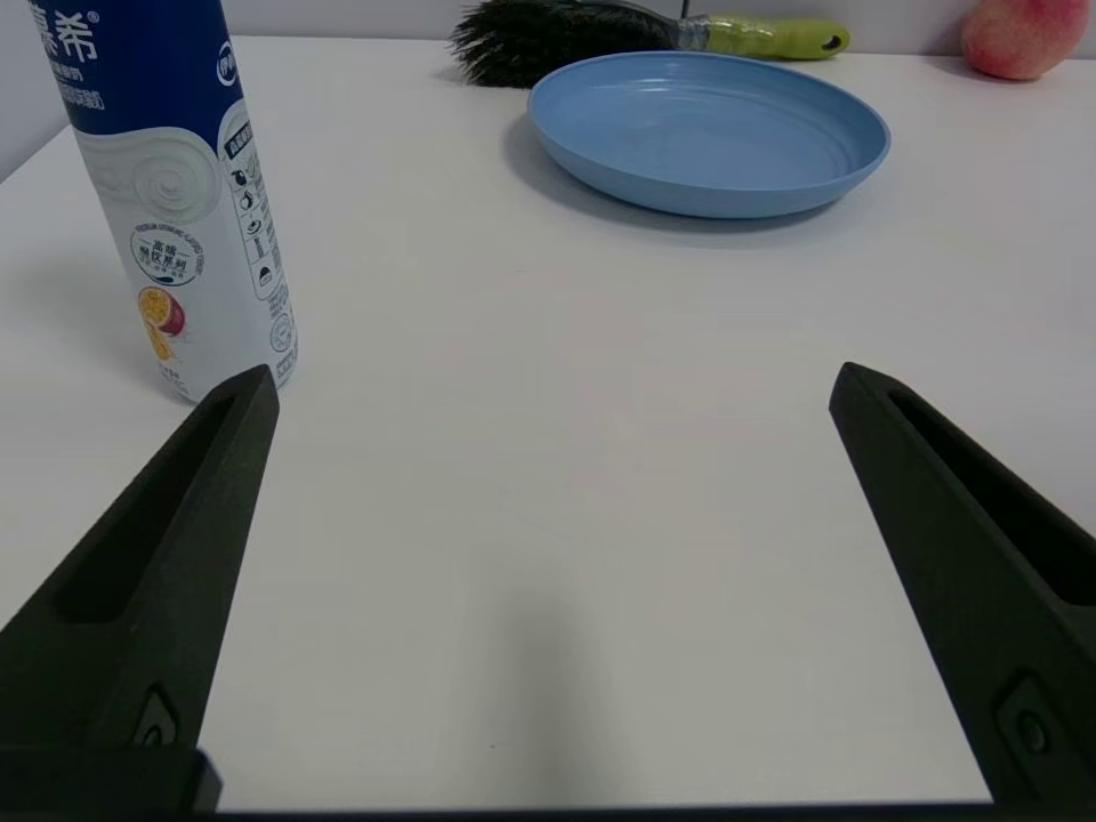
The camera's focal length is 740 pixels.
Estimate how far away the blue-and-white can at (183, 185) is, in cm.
21.3
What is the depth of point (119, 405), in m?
0.266
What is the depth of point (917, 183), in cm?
41.4
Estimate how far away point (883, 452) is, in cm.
10.6
